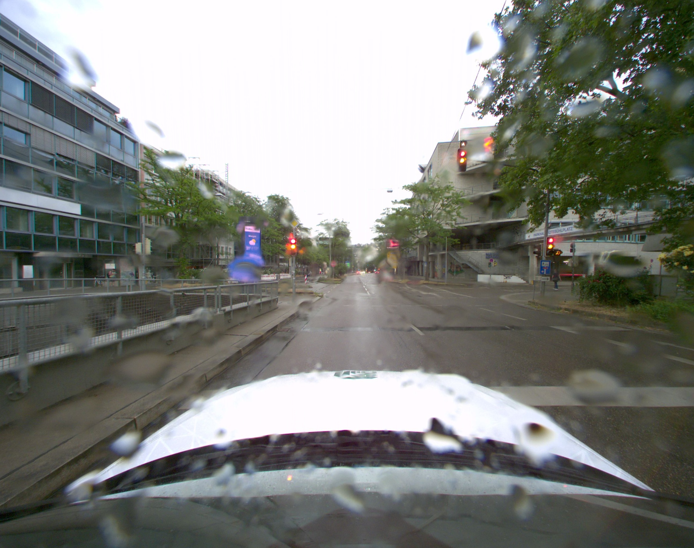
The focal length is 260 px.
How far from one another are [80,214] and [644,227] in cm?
4256

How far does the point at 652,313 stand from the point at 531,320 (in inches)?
115

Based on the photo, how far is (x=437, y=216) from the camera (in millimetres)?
37694

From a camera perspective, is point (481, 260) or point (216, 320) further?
point (481, 260)

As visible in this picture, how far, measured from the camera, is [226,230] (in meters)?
34.0

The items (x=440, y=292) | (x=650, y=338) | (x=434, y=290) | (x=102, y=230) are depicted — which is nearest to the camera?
(x=650, y=338)

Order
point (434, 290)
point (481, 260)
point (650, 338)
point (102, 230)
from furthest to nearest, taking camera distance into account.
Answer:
point (481, 260) → point (102, 230) → point (434, 290) → point (650, 338)

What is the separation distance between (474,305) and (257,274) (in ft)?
43.0

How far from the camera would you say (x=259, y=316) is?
8.33 meters

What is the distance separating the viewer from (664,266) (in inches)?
295

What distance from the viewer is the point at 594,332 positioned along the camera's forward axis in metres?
6.59

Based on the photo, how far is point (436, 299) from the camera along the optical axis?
1539 centimetres

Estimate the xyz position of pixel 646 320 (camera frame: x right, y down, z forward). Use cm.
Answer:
(823, 133, 726)

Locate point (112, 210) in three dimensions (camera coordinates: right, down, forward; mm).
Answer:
(-23422, -5984, 25420)

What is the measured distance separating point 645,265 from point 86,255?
116 ft

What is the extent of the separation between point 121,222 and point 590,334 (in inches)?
1416

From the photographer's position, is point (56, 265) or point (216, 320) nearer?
point (216, 320)

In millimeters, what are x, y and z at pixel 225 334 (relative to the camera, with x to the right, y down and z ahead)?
(-2923, 1428, 6014)

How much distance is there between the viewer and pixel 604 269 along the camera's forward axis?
970 centimetres

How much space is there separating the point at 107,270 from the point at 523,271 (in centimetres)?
4965

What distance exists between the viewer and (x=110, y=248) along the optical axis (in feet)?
83.0

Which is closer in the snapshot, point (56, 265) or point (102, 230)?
point (56, 265)

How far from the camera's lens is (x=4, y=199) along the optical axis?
679 inches
